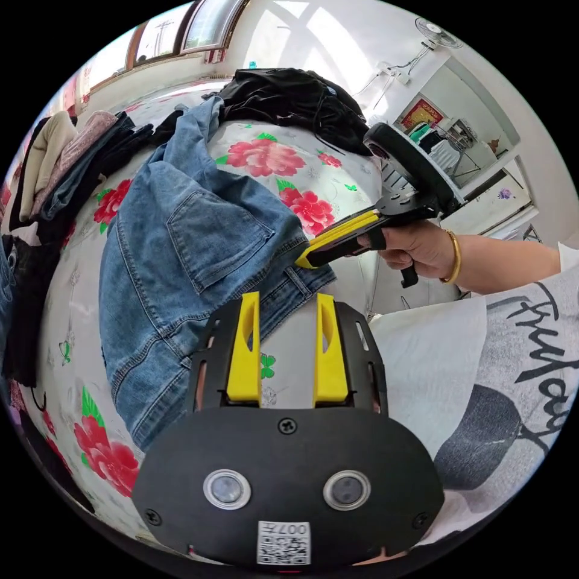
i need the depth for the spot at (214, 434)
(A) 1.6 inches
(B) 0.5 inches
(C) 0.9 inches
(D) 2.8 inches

(A)

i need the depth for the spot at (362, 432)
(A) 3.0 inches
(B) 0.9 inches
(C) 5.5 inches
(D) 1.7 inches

(D)

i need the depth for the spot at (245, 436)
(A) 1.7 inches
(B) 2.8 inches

(A)

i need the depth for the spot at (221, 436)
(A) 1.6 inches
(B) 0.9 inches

(A)

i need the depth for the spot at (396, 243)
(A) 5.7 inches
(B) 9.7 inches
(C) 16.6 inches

(A)

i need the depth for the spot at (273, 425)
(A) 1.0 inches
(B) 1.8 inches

(B)

